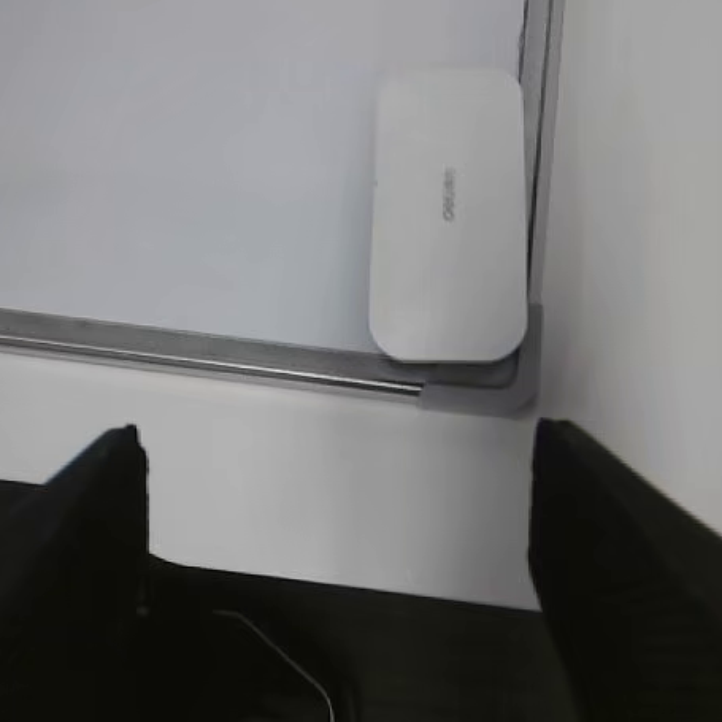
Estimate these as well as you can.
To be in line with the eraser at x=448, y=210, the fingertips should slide 5 cm right.
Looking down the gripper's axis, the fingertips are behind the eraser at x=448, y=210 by 20 cm.
